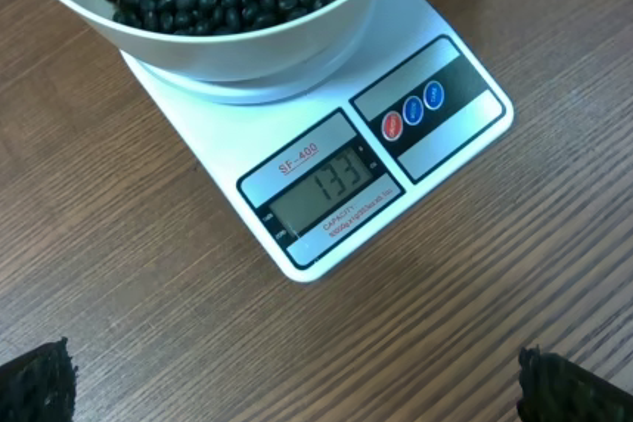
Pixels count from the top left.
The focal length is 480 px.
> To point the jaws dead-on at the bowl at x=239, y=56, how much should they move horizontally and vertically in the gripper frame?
Left 2.6 centimeters; up 4.2 centimeters.
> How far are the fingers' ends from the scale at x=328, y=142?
16.3 centimeters.
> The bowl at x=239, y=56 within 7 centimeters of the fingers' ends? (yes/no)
No.
